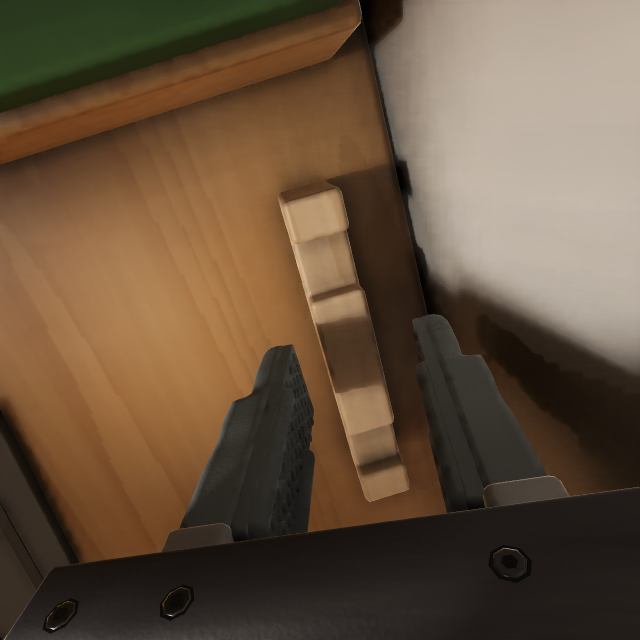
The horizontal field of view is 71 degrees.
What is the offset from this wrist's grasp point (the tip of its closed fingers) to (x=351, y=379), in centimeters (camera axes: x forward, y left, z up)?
(1.7, 0.2, -0.7)

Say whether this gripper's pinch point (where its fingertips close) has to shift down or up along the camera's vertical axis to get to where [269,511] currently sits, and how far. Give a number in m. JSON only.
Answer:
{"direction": "down", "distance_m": 0.022}

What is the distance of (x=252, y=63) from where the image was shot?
0.396 ft

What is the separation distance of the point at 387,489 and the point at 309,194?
125 mm

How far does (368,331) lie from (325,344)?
0.053 ft

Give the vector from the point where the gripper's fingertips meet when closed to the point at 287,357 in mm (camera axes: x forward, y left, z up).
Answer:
(-11, 24, 4)

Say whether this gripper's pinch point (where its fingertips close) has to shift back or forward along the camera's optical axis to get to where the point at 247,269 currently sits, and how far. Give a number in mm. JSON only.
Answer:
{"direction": "forward", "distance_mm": 33}

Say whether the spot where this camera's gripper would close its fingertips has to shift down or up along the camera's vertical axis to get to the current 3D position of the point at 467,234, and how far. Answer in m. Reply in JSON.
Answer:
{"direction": "up", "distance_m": 0.042}

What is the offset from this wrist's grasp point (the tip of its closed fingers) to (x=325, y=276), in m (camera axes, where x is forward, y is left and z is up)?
(0.011, 0.012, 0.032)

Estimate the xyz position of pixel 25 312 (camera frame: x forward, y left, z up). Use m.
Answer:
(0.179, 0.117, 0.003)

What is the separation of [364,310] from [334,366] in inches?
0.94

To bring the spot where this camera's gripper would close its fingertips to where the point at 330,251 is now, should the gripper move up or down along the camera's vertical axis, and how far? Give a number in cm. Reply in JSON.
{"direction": "up", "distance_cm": 4.0}

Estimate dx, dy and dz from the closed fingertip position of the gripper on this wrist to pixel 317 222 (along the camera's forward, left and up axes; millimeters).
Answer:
(-5, 14, 48)

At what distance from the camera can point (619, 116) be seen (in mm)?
66

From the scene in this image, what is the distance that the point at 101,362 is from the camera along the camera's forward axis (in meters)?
0.19

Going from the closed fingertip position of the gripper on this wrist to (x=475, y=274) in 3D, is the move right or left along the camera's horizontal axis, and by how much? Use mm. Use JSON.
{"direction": "right", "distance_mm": 34}

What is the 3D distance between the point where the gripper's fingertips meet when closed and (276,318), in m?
0.06

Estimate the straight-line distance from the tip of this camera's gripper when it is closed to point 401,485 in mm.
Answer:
70

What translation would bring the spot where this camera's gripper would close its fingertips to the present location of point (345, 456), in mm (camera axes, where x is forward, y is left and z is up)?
(73, 1, -52)

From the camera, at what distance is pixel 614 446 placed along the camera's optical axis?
0.10 m
